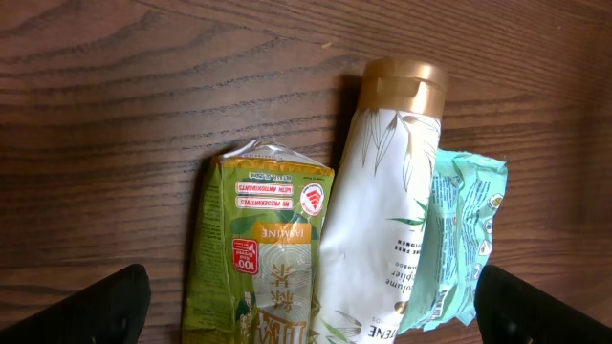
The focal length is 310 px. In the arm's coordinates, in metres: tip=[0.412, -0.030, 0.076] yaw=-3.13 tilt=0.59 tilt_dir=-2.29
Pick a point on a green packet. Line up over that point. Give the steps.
Green packet: pixel (266, 191)
Where the gripper would land: (266, 249)
Gap right in the picture ≈ 0.000 m
Gap up in the picture ≈ 0.024 m
Picture right, in the arm's axes = (cos(yaw), sin(yaw)) = (cos(-3.13), sin(-3.13)) = (-1.000, -0.012)
Picture up, in the arm's axes = (-sin(yaw), cos(yaw)) = (0.012, -1.000)
Move = gap right × picture right + gap up × picture up = 0.000 × (-1.000, -0.012) + 0.024 × (0.012, -1.000) = (0.000, -0.024) m
Goal = tip + move = (0.412, -0.030) + (0.000, -0.024) = (0.412, -0.054) m
Distance to move = √(0.000² + (-0.024)²) = 0.024 m
Lined up to begin with (within 0.02 m)? 0.024 ≥ 0.02, so no
